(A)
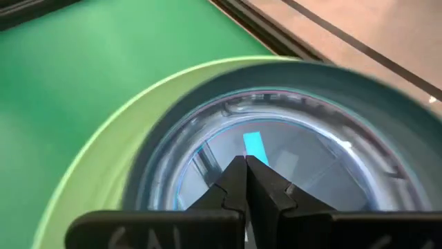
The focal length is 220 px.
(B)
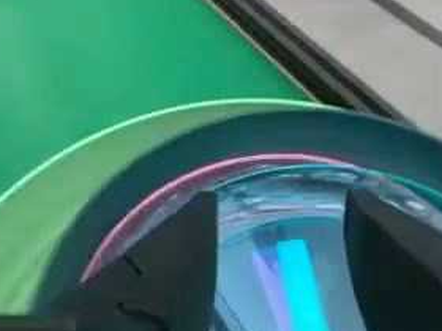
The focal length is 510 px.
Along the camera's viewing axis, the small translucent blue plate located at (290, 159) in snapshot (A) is 14 centimetres out.
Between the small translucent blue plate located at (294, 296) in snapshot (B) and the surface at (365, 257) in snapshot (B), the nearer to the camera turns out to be the surface at (365, 257) in snapshot (B).
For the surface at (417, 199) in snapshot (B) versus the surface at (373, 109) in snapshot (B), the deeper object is the surface at (373, 109) in snapshot (B).
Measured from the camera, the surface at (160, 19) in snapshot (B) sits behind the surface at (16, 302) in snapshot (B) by 18 centimetres.
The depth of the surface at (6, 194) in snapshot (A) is 18 centimetres.
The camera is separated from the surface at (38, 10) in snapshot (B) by 41 centimetres.
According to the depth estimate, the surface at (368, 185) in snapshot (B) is 22 centimetres from the camera.
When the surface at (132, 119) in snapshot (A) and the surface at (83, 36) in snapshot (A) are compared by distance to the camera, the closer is the surface at (132, 119) in snapshot (A).
